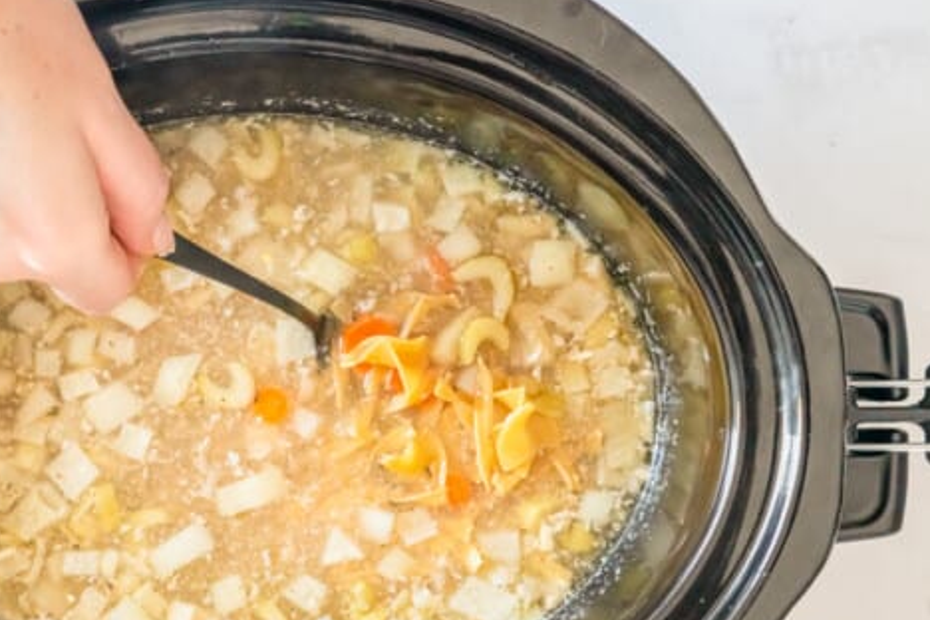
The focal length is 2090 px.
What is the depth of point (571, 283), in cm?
68.6
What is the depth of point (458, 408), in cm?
67.3
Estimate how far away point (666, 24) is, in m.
0.700
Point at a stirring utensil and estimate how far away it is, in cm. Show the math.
Location: (259, 293)
Opposite edges: (175, 245), (336, 336)
Apparent size = sqrt((336 - 175)**2 + (336 - 245)**2) = 185 px
True size ~ 5.6 cm
Depth = focal length * true size / apparent size = 2090 * 5.6 / 185 = 63.3 cm
